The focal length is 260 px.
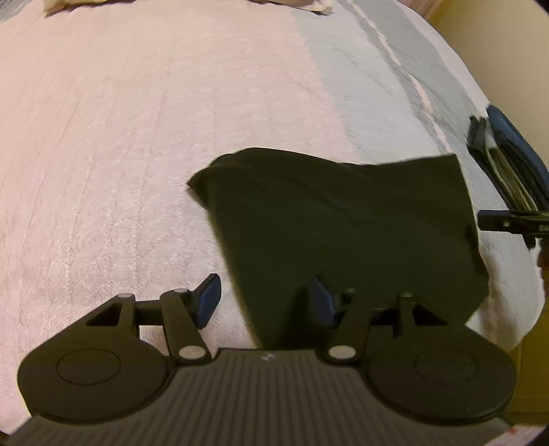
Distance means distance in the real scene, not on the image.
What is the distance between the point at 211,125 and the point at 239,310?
8.03 inches

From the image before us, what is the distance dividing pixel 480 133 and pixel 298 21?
521 mm

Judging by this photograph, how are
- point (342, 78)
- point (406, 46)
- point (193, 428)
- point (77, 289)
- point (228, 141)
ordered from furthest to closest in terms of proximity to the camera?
point (406, 46), point (342, 78), point (228, 141), point (77, 289), point (193, 428)

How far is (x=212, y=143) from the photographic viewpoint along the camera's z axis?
0.871 feet

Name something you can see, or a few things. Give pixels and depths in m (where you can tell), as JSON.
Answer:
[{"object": "black pants", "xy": [343, 220]}, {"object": "blanket", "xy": [137, 154], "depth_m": 0.237}]

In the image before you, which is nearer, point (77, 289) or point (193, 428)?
point (193, 428)

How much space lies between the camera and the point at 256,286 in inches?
8.32

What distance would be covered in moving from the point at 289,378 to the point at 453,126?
2.109ft

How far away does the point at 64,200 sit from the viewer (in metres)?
0.20

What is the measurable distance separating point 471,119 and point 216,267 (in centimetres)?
75.1

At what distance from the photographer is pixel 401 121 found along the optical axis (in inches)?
15.24

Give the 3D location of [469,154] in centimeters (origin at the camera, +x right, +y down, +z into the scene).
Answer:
(44.9, -17.0, 44.2)

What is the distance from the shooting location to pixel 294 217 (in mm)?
232

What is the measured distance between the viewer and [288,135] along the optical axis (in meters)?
0.30

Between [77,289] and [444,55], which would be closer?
[77,289]

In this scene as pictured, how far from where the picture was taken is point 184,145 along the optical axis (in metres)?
0.26

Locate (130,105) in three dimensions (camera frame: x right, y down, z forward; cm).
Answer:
(-17.8, -15.2, 25.3)

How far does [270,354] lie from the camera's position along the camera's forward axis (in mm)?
64
